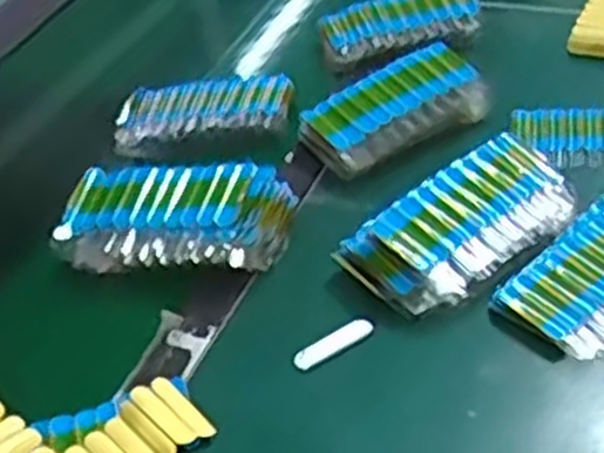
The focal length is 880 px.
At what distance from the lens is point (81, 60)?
88.64 inches

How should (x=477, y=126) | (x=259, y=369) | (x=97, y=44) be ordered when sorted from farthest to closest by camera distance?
(x=97, y=44)
(x=477, y=126)
(x=259, y=369)

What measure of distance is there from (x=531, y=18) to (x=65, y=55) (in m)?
1.538

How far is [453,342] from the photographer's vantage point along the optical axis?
2.000 feet

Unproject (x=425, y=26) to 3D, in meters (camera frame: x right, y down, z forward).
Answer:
(0.125, -0.200, 0.903)

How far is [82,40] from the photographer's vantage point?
223.1 centimetres

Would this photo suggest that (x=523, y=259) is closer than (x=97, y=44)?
Yes

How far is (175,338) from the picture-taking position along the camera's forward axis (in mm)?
670

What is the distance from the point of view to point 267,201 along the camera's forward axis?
70.9 cm

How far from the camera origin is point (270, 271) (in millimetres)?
682

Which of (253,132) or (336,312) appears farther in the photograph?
(253,132)

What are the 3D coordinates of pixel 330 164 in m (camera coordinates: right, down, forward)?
(0.026, -0.053, 0.782)

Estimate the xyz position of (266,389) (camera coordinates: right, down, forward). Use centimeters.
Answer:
(-2.5, 11.4, 61.9)

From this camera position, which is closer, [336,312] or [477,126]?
[336,312]

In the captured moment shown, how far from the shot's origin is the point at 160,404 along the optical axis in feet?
1.987

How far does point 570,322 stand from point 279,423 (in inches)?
8.49

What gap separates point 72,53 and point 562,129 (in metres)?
1.681

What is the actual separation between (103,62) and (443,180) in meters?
1.731

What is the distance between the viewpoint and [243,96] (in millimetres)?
886

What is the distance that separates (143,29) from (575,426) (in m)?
1.894

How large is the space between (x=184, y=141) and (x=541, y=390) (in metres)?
0.432

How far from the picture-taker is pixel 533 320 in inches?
23.70

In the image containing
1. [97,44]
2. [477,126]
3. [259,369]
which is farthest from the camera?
[97,44]
